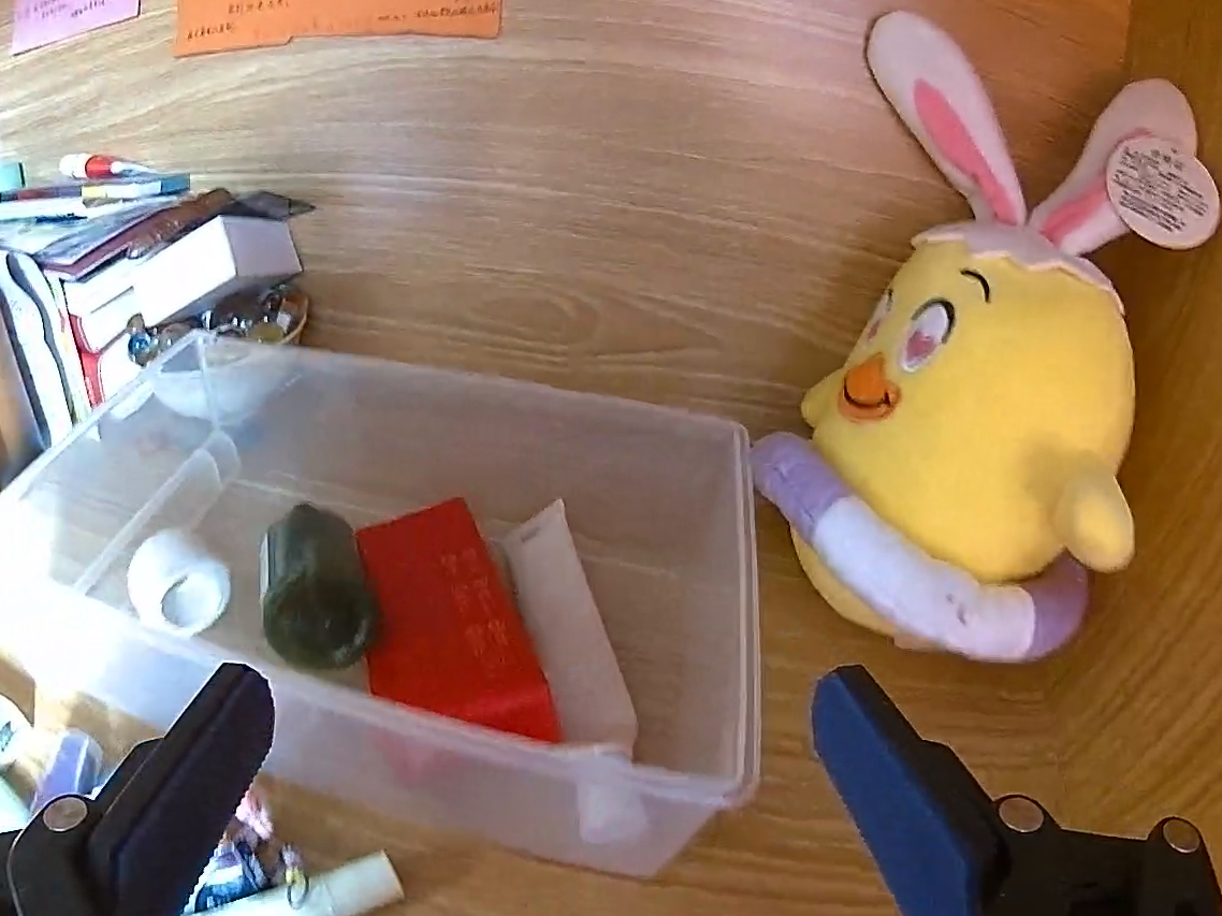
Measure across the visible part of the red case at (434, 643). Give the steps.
True size: about 5.6 cm
Opposite edges: (367, 665), (519, 616)
Size in pixels = sqrt((519 - 367)^2 + (665 - 616)^2) = 160 px
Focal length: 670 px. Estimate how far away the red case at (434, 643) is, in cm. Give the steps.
Depth = focal length * true size / size in pixels = 670 * 5.6 / 160 = 23.4 cm
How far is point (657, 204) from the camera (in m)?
0.30
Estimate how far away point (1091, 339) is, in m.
0.16
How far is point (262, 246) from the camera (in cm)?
32.3
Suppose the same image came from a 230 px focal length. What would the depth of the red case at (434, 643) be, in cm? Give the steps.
Depth = focal length * true size / size in pixels = 230 * 5.6 / 160 = 8.1 cm
